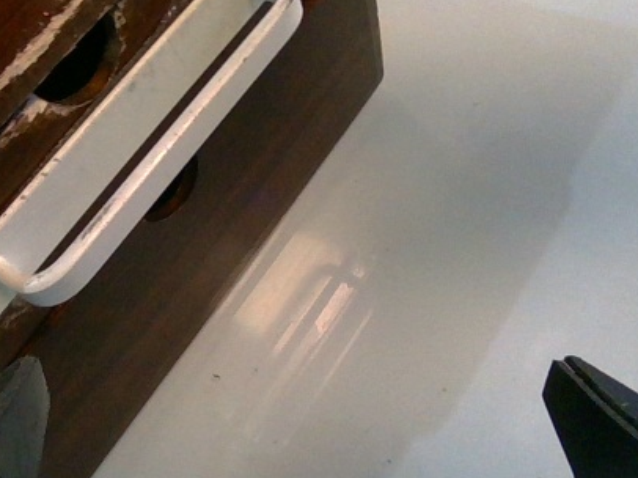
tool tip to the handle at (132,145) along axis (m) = 0.16
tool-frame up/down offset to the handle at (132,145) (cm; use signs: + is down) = 2
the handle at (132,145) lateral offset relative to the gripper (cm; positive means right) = -5
